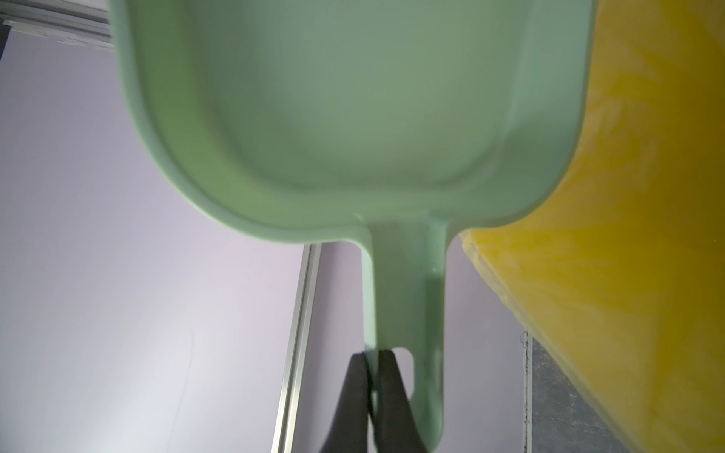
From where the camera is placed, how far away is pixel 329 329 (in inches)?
17.54

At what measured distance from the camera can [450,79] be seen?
0.100m

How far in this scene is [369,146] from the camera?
0.094 m

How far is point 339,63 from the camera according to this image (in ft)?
0.274

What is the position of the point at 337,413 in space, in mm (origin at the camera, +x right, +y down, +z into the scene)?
(-8, 48, 68)

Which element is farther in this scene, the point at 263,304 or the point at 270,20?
the point at 263,304

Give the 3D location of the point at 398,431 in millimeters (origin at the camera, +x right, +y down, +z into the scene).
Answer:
(8, 47, 62)

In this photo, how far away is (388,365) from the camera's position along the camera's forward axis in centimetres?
8.4

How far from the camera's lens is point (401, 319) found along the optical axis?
9.2 centimetres

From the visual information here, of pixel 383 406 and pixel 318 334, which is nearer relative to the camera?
pixel 383 406

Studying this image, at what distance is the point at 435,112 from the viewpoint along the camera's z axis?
0.100 metres

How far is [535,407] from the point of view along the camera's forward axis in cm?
40.4

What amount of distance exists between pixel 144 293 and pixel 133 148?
0.231 metres

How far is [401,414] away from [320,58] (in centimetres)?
10.0

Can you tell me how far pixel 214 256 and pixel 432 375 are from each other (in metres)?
0.449

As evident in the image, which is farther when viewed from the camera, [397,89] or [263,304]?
[263,304]

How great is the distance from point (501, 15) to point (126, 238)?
563 mm
